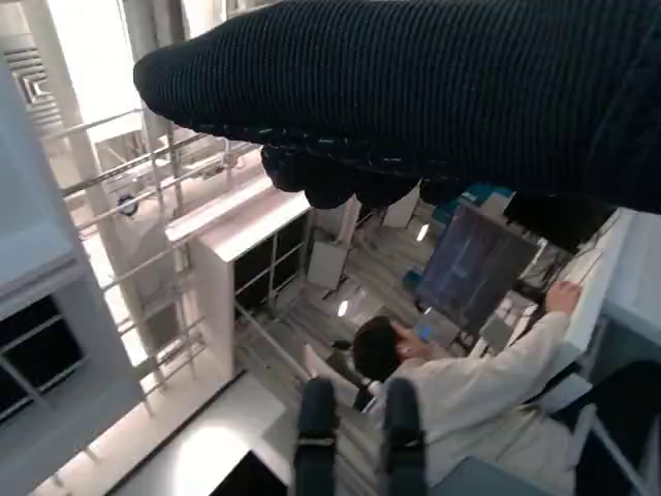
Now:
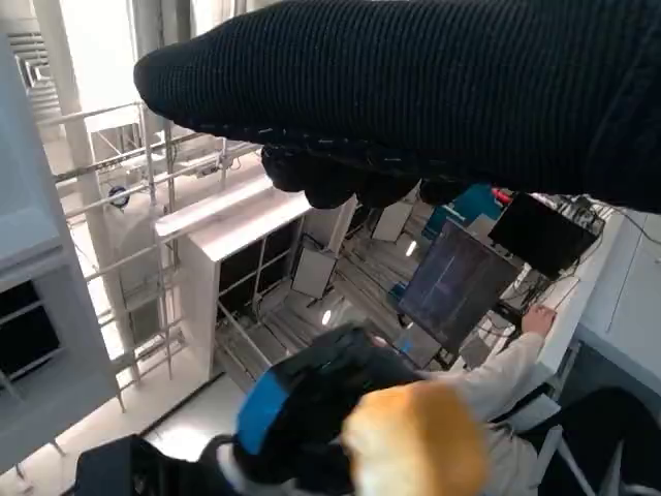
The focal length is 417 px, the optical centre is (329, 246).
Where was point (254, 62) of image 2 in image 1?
on the gripper
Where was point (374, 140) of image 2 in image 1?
on the gripper
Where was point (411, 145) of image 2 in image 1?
on the gripper
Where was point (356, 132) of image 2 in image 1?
on the gripper
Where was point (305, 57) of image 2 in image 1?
on the gripper
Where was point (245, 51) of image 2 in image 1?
on the gripper
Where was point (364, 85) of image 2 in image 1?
on the gripper
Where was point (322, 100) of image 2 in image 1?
on the gripper
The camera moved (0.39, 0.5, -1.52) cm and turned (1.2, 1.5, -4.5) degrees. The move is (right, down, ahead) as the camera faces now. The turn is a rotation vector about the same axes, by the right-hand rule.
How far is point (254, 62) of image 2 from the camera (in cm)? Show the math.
Same point in image 1: it moves with the camera, so can't triangulate
Estimated depth ≈ 6.8 cm
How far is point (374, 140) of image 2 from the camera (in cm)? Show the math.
Same point in image 1: it moves with the camera, so can't triangulate
Estimated depth ≈ 6.6 cm
